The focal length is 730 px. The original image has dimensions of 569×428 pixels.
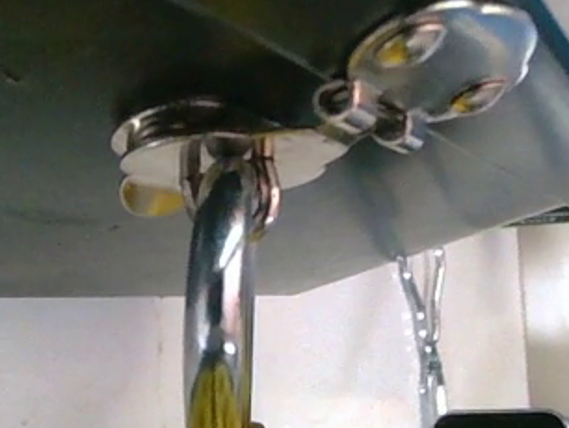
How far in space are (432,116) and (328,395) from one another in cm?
22.0

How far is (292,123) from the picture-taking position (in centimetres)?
8.7

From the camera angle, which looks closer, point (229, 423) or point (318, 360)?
point (229, 423)

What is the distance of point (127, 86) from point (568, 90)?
0.059 meters

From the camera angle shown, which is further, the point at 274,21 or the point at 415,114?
the point at 415,114

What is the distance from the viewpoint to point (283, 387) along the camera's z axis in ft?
0.869

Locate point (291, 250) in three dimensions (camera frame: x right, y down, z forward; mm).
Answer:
(1, 8, 172)

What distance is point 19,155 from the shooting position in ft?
0.279

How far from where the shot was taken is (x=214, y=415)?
0.074 metres

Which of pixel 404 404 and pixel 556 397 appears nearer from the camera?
pixel 404 404

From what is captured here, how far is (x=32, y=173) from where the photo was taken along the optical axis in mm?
91

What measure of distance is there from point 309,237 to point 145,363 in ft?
0.232

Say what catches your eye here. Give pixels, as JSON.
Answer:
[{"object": "clasp ring", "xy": [198, 123]}]

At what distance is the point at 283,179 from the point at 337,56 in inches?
1.02

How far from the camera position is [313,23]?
0.224 ft

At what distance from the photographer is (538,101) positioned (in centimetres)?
10.1

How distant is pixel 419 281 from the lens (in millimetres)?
390

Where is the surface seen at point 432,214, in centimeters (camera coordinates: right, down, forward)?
(3.1, 0.0, 15.9)
